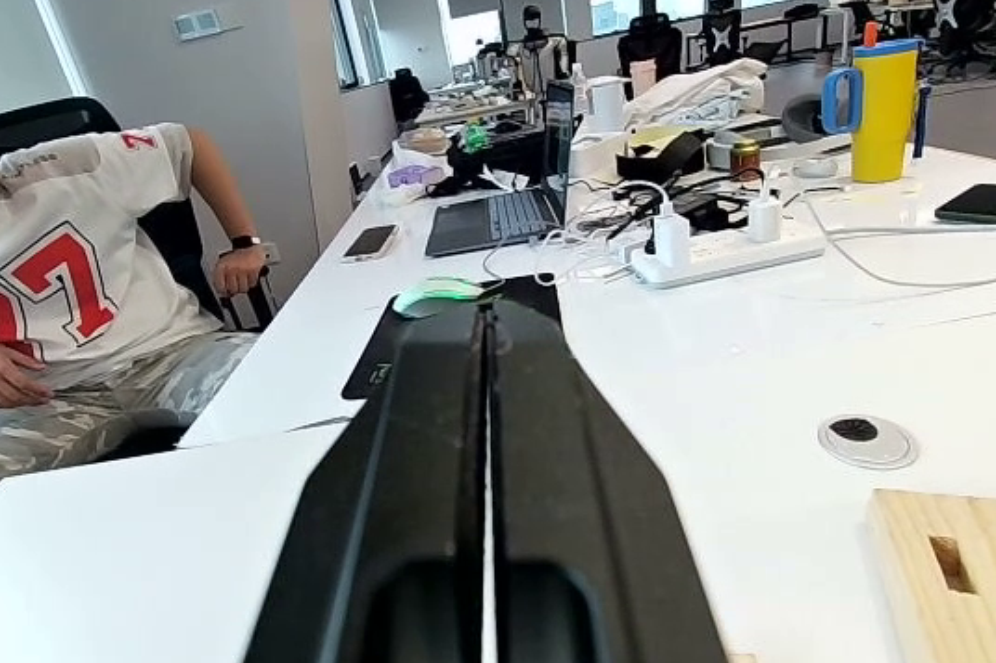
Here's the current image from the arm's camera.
Operator: Would the yellow cup be right of centre in a horizontally flipped copy of this image?
A) no
B) yes
Robot: A
Operator: Starting from the centre of the picture, which direction leads away from the yellow cup, right or left?
A) left
B) right
Robot: A
